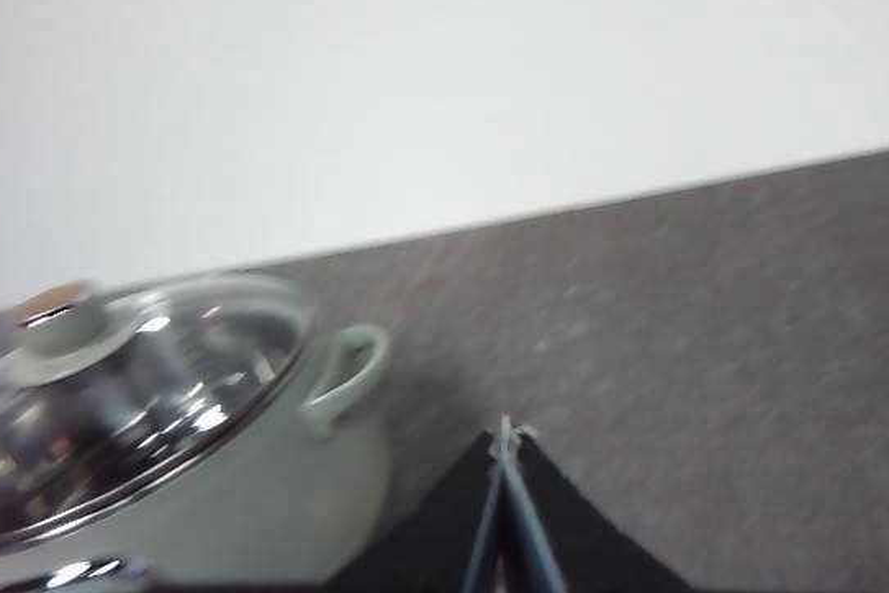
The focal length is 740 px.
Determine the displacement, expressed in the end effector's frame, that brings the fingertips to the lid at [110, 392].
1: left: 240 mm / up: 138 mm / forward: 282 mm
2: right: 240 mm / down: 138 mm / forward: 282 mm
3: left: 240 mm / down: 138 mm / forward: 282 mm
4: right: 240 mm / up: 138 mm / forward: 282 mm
3: left: 240 mm / down: 138 mm / forward: 282 mm
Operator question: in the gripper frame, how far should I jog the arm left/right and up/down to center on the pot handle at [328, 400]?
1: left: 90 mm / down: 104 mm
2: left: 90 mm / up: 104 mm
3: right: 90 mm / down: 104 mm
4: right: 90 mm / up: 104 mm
1: left: 90 mm / down: 104 mm
